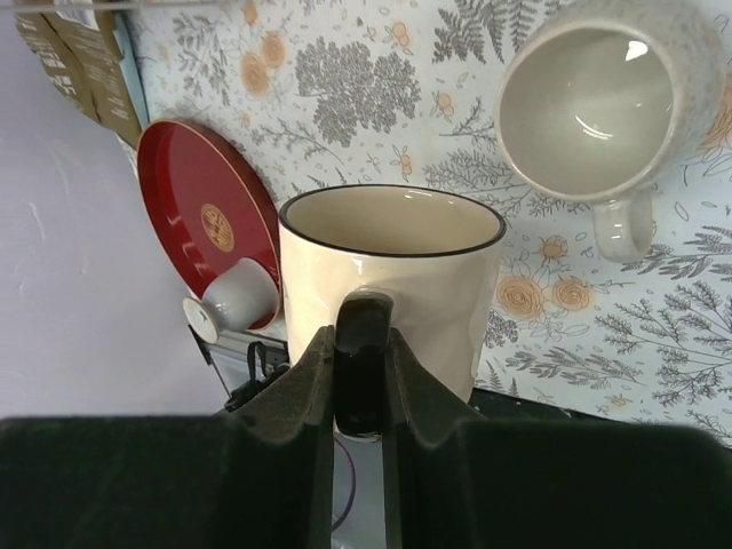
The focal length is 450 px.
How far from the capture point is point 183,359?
0.850 metres

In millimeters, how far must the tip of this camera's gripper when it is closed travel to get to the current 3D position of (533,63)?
152

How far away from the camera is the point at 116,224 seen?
746 millimetres

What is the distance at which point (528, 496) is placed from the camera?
0.031m

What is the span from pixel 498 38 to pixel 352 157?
6.41 inches

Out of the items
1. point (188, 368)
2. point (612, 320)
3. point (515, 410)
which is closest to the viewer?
point (612, 320)

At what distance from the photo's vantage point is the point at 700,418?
315mm

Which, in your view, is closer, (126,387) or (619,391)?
(619,391)

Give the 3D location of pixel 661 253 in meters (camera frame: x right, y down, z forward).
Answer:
(0.187, -0.017, 0.281)

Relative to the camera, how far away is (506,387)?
420 mm

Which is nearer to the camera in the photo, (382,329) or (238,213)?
(382,329)

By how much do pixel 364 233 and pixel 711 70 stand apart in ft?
0.515

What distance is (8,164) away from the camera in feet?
2.092

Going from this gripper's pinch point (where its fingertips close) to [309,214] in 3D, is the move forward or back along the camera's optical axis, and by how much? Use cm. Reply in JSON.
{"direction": "forward", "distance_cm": 2.9}

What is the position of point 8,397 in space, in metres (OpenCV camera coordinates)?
(-0.528, 0.174, 0.655)

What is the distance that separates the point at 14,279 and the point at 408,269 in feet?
2.410

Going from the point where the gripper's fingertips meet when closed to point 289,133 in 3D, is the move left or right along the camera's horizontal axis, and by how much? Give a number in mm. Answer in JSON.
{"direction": "left", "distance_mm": 74}

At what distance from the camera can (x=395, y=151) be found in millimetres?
376

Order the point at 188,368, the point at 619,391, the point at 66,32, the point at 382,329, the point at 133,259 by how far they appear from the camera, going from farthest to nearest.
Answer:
the point at 188,368
the point at 133,259
the point at 66,32
the point at 619,391
the point at 382,329

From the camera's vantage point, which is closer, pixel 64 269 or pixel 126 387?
pixel 64 269

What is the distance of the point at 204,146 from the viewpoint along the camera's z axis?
0.541 meters

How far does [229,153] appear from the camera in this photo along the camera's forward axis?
1.632 feet

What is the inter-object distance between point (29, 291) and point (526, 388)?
2.311ft

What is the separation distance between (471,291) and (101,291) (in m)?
0.751

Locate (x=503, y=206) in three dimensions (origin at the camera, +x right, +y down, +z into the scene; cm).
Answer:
(10.3, -5.5, 33.6)

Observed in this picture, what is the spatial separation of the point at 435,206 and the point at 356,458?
0.570 metres

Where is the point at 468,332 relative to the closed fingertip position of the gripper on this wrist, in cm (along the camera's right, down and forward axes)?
(3.8, 0.0, 1.4)
